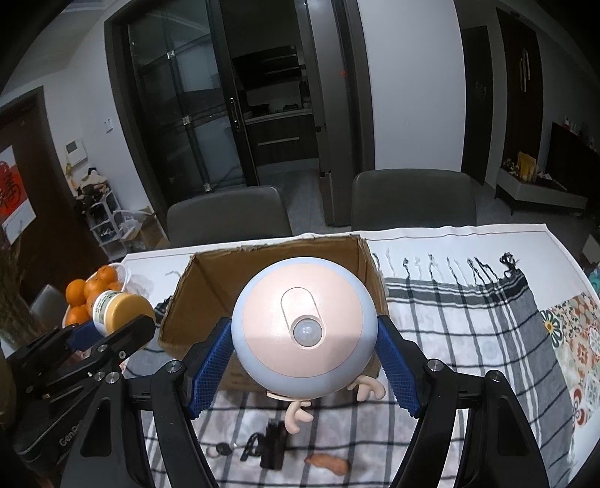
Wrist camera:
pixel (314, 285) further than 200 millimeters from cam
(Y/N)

N

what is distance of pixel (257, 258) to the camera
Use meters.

0.303 meters

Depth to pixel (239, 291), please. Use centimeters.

34.7 centimeters

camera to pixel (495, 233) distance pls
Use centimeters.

45.5 centimeters

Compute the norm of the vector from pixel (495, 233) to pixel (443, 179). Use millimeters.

208 millimeters

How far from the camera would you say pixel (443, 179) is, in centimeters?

51.5 centimeters

